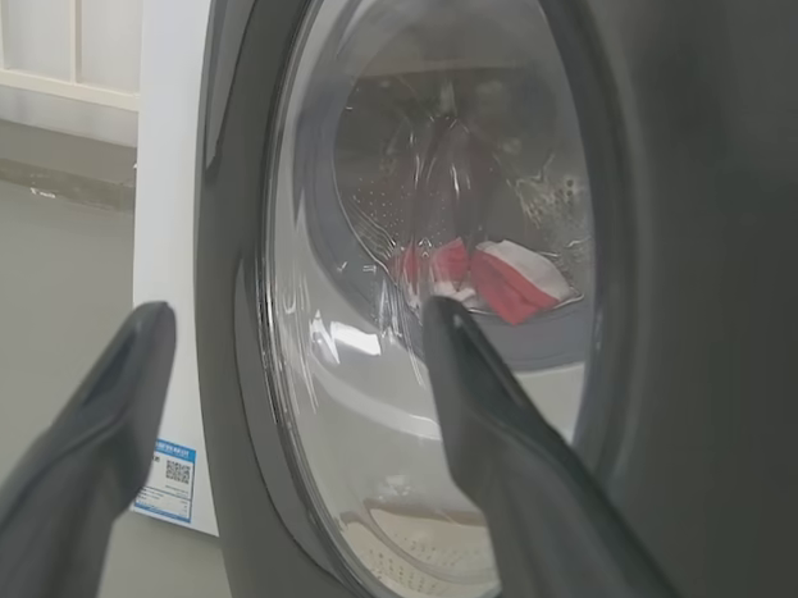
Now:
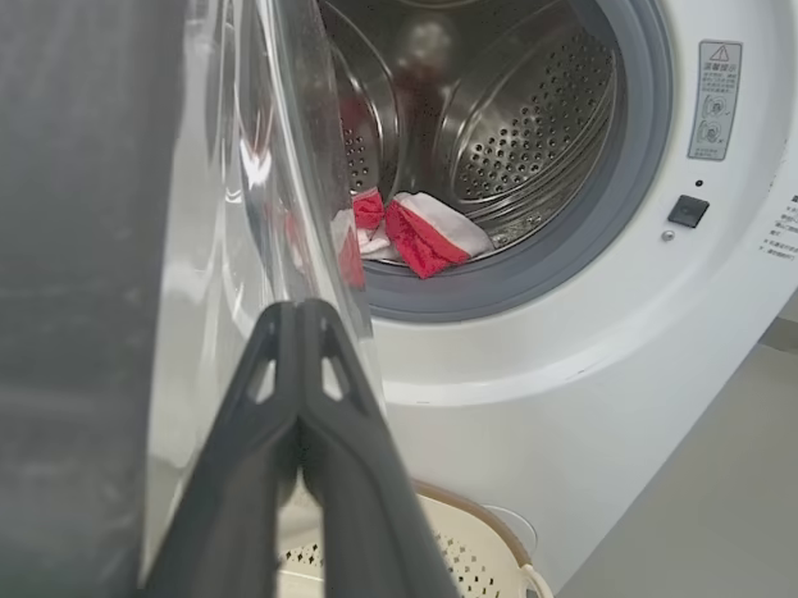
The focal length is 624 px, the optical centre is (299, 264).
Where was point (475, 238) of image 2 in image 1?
[560, 285]
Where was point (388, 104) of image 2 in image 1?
[457, 159]
